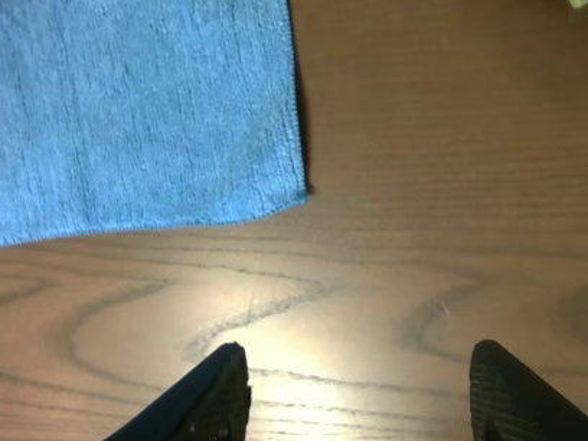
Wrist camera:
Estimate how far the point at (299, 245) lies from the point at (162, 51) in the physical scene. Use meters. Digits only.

0.144

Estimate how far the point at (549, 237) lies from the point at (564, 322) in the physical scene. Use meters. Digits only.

0.051

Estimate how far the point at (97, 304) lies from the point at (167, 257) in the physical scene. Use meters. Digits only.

0.062

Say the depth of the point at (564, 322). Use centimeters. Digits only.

25.7

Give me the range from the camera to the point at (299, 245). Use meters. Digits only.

0.289

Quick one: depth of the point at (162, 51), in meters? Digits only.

0.292

